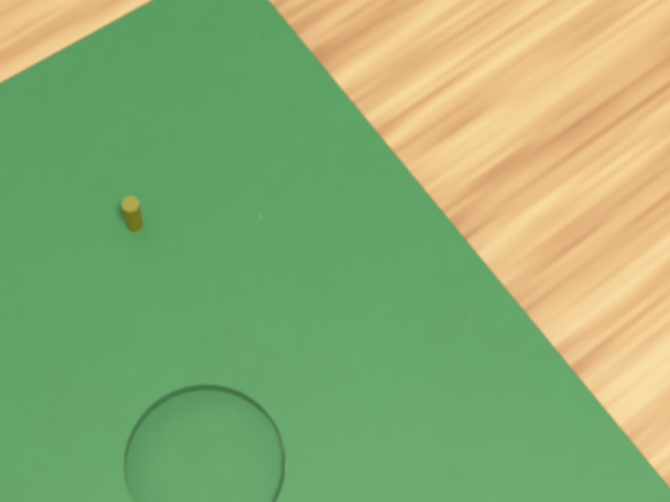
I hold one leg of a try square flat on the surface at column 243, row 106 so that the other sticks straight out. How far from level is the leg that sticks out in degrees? 90
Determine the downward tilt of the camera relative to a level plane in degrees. 66
